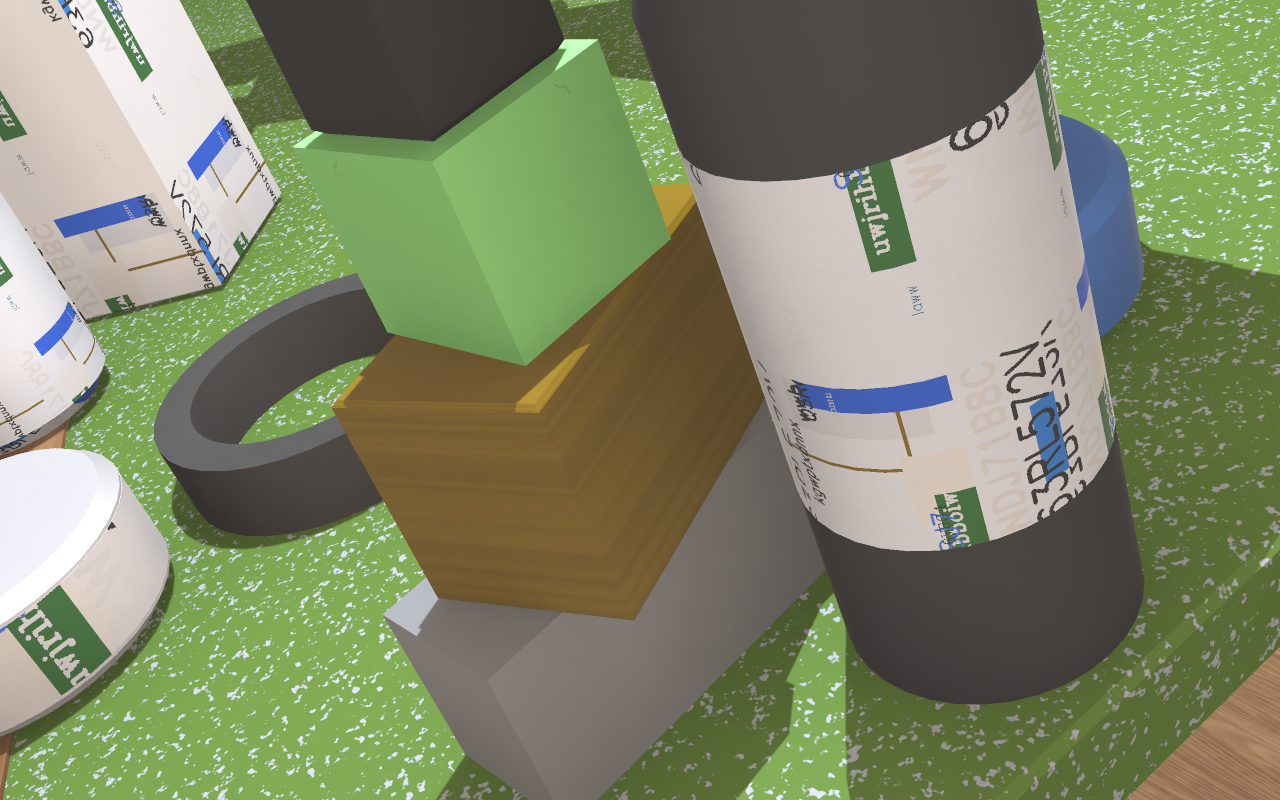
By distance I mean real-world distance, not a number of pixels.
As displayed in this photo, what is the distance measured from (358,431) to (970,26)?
0.124 meters

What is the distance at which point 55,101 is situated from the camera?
1.671ft

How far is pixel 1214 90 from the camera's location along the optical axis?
425 mm

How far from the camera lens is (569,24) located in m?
0.667

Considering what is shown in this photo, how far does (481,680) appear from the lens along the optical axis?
259mm

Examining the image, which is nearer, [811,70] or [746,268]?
[811,70]

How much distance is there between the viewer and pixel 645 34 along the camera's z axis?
21.6cm

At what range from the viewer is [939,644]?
0.263m

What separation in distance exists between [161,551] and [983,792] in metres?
0.237

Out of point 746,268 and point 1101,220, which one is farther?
point 1101,220

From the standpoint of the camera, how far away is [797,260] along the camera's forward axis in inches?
8.68

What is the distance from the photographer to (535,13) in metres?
0.235

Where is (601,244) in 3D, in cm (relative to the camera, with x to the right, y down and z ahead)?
(-0.7, -2.7, 24.8)

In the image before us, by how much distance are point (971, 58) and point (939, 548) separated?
0.087 meters

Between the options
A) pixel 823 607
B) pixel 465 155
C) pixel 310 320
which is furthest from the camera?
pixel 310 320

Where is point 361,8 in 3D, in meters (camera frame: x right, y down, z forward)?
(-0.041, -0.058, 0.213)

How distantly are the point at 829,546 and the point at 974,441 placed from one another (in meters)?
0.044
